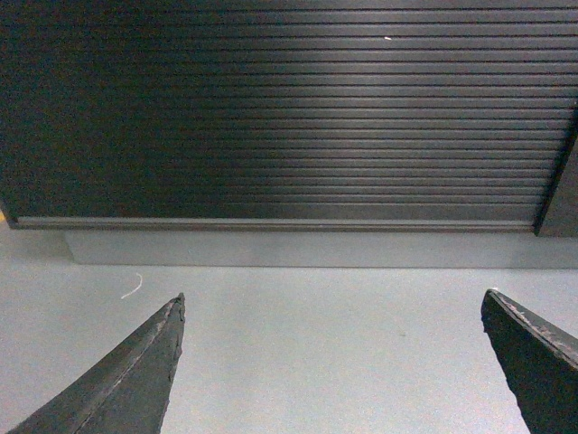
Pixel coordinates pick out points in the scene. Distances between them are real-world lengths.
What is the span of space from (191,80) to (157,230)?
382 millimetres

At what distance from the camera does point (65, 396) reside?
0.225ft

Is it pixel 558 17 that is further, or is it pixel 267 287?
pixel 267 287

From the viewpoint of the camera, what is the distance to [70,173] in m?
0.849

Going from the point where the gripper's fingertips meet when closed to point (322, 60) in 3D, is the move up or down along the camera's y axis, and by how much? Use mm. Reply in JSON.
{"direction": "up", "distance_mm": 347}

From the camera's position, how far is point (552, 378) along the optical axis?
75mm

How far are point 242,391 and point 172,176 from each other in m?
0.496

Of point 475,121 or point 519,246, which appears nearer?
point 475,121

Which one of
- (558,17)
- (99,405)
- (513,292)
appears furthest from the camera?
(513,292)

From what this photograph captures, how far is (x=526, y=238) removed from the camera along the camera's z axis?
934mm

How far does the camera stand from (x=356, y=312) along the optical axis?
34.59 inches

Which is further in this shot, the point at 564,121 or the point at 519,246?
the point at 519,246

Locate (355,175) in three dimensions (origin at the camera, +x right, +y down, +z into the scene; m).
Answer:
(0.136, -0.111, 0.828)

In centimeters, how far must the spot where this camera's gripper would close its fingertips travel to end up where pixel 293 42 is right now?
70.1

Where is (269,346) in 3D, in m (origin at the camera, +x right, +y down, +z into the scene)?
(-0.058, 0.269, 0.788)

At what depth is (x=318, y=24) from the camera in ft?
2.227

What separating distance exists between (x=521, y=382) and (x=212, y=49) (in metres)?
0.757

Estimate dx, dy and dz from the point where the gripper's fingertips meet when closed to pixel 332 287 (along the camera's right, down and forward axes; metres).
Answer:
(0.088, 0.146, 0.853)

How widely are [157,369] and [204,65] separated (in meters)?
0.741

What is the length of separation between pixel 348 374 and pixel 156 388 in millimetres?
710

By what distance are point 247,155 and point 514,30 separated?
22.67 inches

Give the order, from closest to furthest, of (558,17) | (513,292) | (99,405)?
1. (99,405)
2. (558,17)
3. (513,292)

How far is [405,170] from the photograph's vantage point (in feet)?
2.684

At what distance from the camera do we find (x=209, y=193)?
0.862 metres

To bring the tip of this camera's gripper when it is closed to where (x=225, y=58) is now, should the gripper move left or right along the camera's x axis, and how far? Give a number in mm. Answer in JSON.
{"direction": "left", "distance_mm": 149}

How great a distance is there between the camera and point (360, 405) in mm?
674

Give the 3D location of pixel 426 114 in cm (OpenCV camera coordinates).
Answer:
(27.4, -23.0, 75.6)
